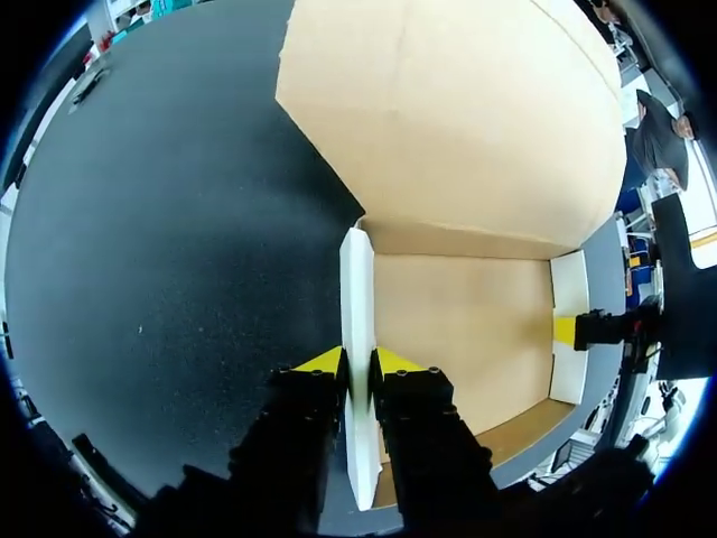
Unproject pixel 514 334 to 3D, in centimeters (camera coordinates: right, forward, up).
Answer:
(11.6, 14.5, -5.4)

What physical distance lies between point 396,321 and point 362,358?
0.113 feet

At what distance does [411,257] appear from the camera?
13.4cm

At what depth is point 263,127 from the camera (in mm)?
126

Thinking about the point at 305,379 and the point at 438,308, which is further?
the point at 438,308

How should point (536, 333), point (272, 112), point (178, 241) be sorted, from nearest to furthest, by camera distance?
1. point (178, 241)
2. point (272, 112)
3. point (536, 333)

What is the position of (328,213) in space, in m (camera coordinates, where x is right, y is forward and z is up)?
(-0.017, 0.127, 0.027)

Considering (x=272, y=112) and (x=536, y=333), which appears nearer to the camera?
(x=272, y=112)

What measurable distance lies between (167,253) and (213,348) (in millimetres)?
59

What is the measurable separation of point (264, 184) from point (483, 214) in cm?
11.7

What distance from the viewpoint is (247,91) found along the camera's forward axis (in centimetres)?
12.8

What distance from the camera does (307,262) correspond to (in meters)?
0.119

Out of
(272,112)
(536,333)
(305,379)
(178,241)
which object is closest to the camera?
(305,379)

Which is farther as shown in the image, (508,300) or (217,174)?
(508,300)

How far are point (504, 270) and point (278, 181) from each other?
0.533 ft

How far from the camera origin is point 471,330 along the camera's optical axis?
135 mm

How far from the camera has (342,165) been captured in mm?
81

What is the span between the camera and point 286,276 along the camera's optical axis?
0.380 ft

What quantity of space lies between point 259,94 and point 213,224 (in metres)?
0.104

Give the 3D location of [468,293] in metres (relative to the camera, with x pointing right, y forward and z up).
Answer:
(0.069, 0.139, -0.019)

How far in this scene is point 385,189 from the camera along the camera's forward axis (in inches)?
3.59

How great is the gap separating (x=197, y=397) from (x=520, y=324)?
221 mm

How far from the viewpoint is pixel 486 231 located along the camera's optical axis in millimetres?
116
